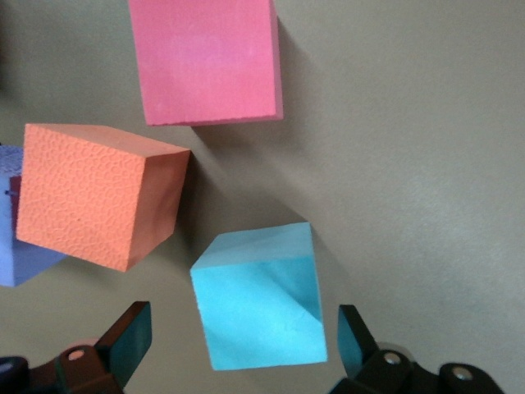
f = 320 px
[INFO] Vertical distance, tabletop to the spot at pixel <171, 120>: 6.0 centimeters.
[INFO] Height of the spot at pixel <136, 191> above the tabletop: 6.3 centimeters.
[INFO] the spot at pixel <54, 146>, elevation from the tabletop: 6.3 centimeters.
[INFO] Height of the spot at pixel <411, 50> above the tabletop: 0.0 centimeters.
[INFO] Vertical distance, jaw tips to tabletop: 5.5 centimeters.
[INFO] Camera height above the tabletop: 20.1 centimeters.
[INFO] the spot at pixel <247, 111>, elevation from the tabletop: 6.1 centimeters.
